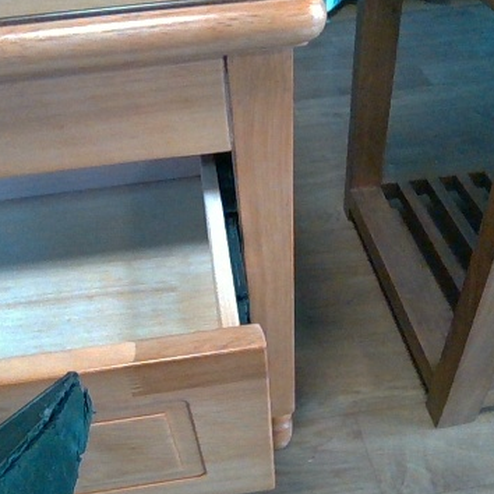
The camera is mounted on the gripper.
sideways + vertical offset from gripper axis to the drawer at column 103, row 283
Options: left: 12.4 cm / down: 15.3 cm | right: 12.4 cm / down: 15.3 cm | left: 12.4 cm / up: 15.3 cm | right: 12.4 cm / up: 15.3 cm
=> left: 12.4 cm / down: 15.3 cm
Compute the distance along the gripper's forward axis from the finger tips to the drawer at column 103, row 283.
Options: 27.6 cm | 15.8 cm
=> 27.6 cm
